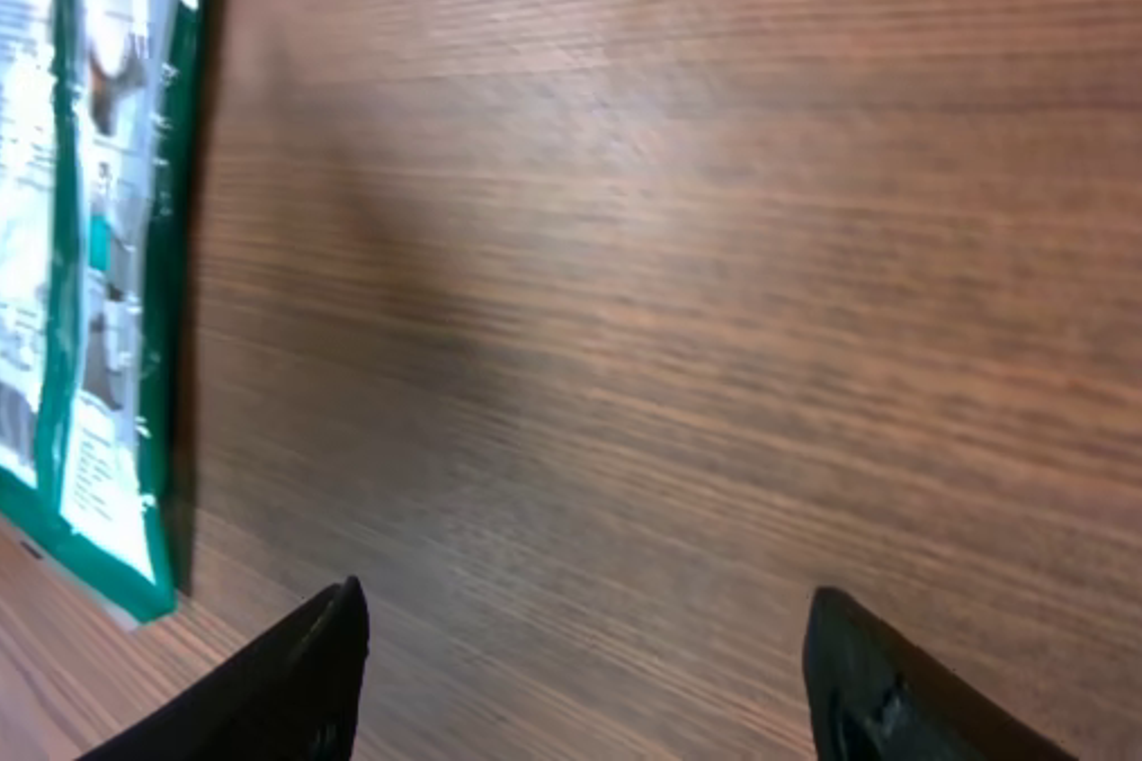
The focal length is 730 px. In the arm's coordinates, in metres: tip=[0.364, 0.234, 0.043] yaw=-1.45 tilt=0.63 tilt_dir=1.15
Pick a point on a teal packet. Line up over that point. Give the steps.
Teal packet: pixel (93, 10)
Spot straight below the gripper: (736, 507)
Gap right in the image ≈ -0.217 m
Gap up in the image ≈ 0.127 m
Image right, in the arm's axes = (cos(yaw), sin(yaw)) = (cos(-1.45), sin(-1.45)) = (0.121, -0.993)
Image up, in the arm's axes = (-sin(yaw), cos(yaw)) = (0.993, 0.121)
Move = gap right × image right + gap up × image up = -0.217 × (0.121, -0.993) + 0.127 × (0.993, 0.121) = (0.100, 0.231) m
Goal = tip + move = (0.364, 0.234) + (0.100, 0.231) = (0.464, 0.465) m
Length of the move = √(0.100² + 0.231²) = 0.252 m
Lined up before the move (within 0.02 m)? 0.252 ≥ 0.02, so no
